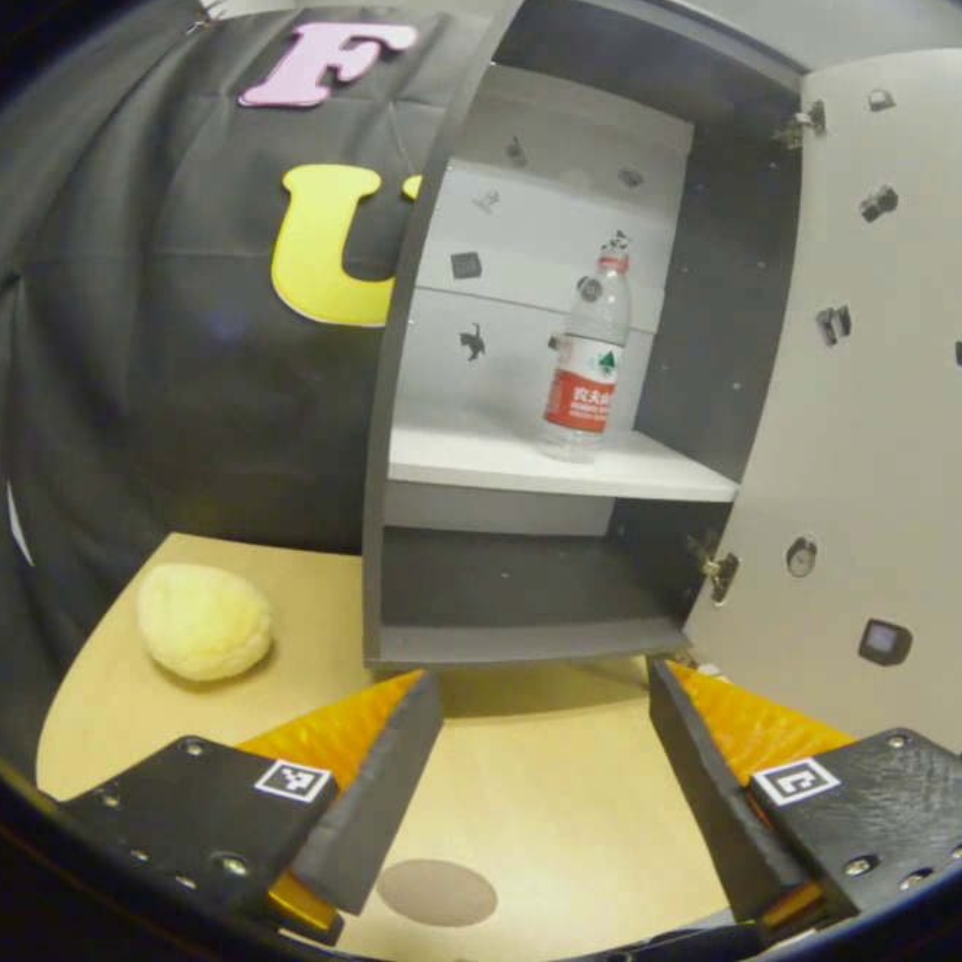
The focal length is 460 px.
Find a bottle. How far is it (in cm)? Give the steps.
Pixel: (589, 346)
Edges: (552, 338), (624, 352)
Apparent span = sqrt((624 - 552)^2 + (352 - 338)^2) = 73 px
Actual span: about 6.8 cm
Depth = focal length * actual span / apparent span = 460 * 6.8 / 73 = 42.8 cm
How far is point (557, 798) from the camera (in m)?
0.33
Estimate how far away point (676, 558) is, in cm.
51.0
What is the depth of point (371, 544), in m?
0.31
